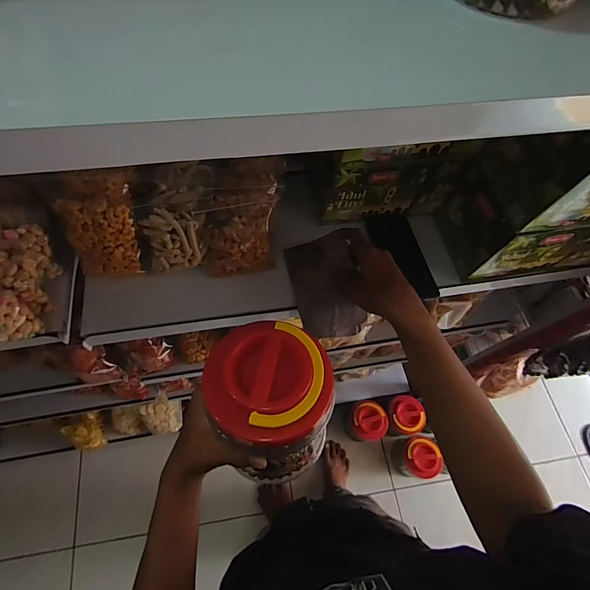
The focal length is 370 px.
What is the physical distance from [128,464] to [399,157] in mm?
1627

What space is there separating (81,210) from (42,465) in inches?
67.16

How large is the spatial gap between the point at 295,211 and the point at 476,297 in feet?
1.375

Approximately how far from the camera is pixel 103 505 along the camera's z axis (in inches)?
58.46

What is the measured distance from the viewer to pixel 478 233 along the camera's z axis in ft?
1.877

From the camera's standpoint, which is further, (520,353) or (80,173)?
(520,353)

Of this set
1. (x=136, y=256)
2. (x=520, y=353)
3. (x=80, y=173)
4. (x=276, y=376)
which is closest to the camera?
(x=276, y=376)

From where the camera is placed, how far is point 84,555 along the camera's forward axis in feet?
4.594

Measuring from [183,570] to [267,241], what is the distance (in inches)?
16.61

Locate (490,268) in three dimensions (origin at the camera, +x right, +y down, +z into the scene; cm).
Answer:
(30.2, -4.5, 59.1)

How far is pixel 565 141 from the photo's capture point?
416mm

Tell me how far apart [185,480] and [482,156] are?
0.582 m

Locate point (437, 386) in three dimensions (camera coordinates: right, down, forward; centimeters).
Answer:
(17.5, 11.1, 47.8)

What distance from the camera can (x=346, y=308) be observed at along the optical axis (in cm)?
56.4

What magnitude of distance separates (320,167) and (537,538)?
563 millimetres

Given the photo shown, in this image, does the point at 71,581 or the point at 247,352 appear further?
the point at 71,581

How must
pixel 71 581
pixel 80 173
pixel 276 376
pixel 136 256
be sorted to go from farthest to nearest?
pixel 71 581 > pixel 136 256 > pixel 80 173 > pixel 276 376

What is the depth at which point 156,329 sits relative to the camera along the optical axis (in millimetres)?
603

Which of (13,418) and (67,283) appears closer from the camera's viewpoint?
(67,283)

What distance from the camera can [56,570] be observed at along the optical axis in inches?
53.16

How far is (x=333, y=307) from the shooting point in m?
0.568

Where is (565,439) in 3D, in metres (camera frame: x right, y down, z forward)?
(1.226, 0.649, 1.818)

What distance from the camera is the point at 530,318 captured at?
1003mm
